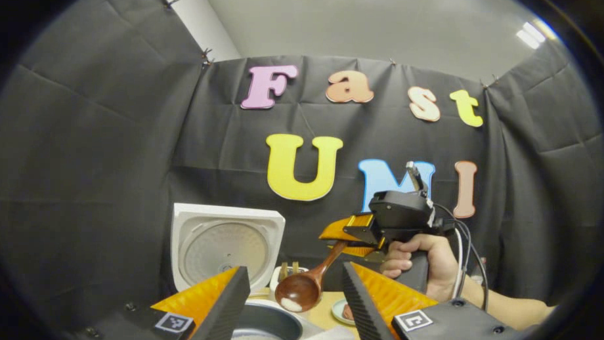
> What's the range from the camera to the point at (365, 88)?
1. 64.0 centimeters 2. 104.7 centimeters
2.
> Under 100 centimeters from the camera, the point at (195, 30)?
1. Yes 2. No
2.
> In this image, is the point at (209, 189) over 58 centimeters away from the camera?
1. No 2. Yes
2.
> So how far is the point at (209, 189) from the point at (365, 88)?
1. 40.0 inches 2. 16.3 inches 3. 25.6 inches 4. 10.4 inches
1.
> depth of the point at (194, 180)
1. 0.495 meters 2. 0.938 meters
2.
